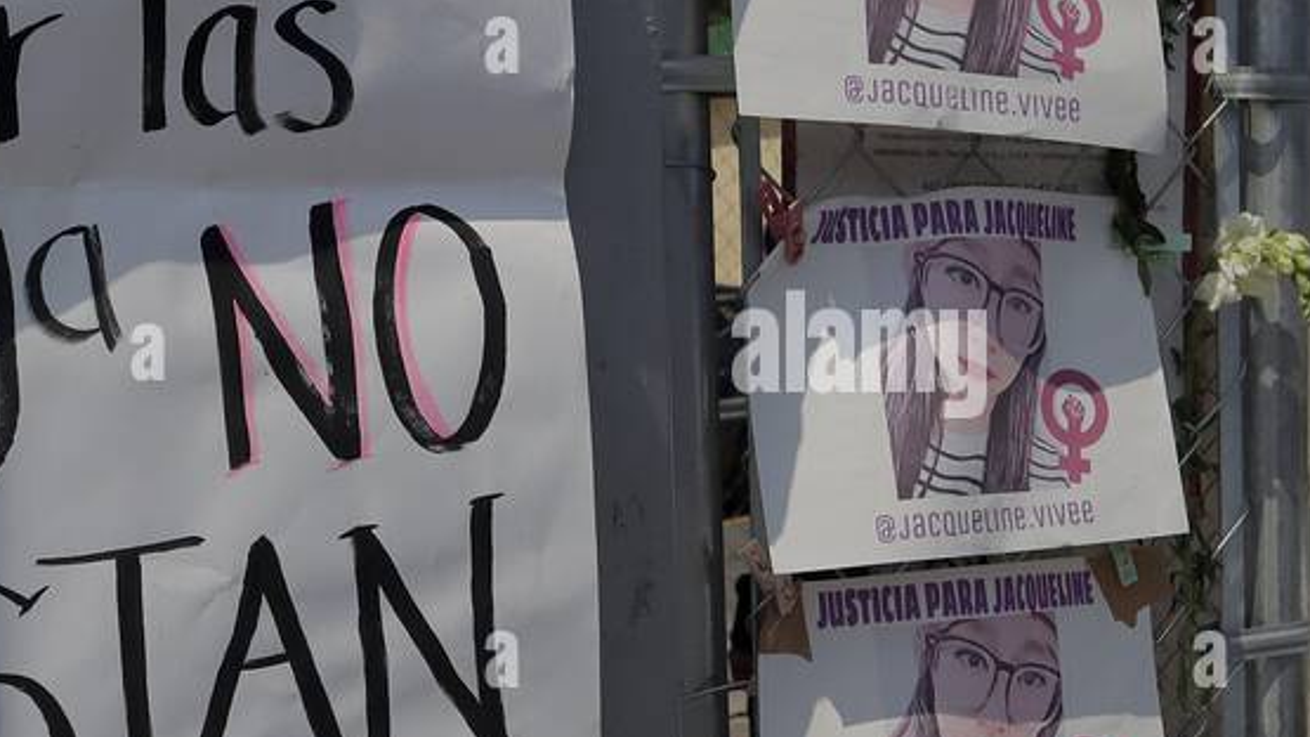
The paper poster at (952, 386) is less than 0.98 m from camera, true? no
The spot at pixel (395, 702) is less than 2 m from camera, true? yes
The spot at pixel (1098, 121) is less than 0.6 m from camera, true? no
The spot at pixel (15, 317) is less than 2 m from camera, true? yes
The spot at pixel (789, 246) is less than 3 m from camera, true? yes
